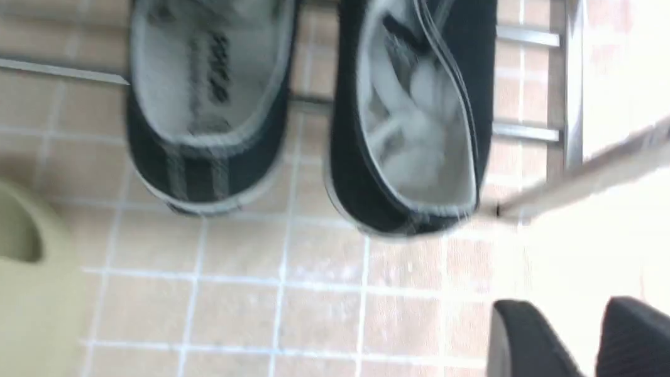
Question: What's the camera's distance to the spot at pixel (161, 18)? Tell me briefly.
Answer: Roughly 0.238 m from the viewpoint.

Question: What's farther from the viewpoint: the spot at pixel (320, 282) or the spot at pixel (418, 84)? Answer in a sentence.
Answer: The spot at pixel (320, 282) lies farther out.

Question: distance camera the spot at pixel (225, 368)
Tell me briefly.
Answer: Estimated at 0.306 m.

